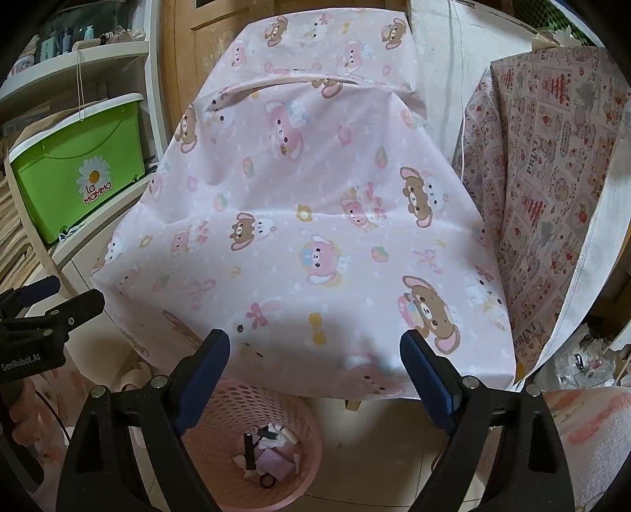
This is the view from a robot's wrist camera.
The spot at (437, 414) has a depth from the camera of 6.5 cm.
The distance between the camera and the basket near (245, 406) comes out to 41.9 cm.
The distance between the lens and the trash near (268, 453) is 40.5 cm.
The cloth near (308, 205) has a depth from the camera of 35.2 cm.
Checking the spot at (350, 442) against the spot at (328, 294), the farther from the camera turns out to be the spot at (350, 442).
